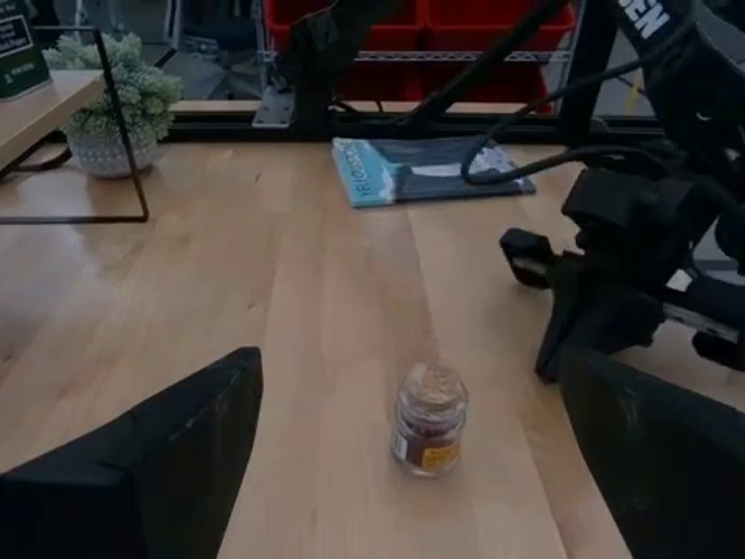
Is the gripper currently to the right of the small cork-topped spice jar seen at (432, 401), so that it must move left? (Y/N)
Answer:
N.
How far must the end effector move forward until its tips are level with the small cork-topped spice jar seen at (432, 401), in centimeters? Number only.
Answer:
12.3
